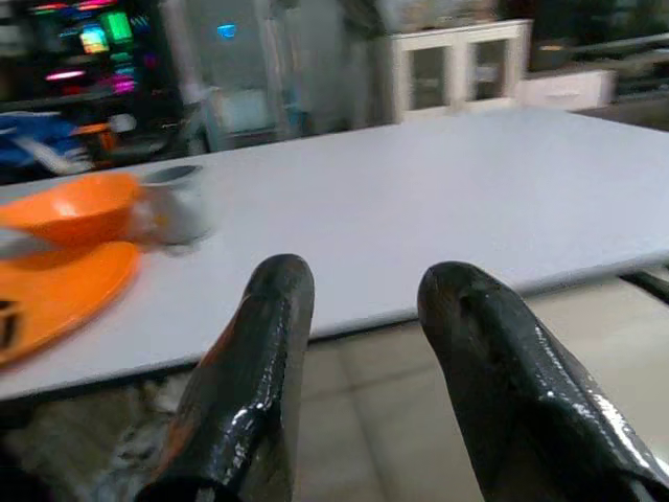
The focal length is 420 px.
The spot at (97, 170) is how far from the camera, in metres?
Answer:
Approx. 0.934 m.
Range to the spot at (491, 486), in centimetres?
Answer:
Approx. 7.0 cm.
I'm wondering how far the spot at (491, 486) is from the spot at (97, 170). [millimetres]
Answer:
Approx. 1043 mm.
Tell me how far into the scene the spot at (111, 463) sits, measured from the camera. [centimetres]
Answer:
Approx. 76.1 cm.
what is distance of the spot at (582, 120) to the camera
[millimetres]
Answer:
Approx. 847 mm.
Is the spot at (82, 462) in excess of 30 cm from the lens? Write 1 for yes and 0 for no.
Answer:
1
